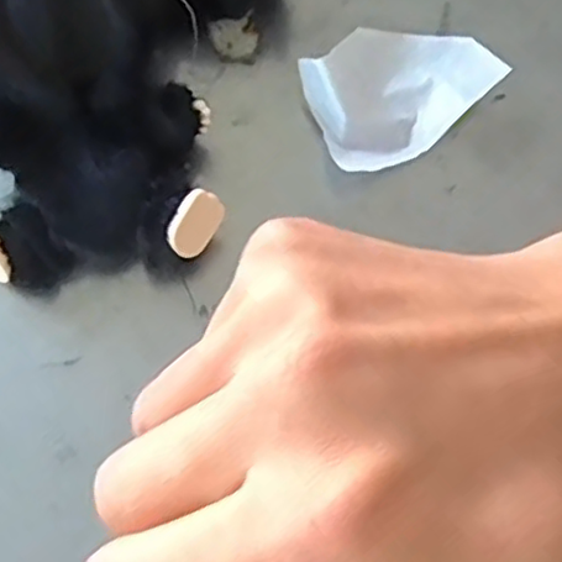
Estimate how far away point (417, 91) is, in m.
0.32
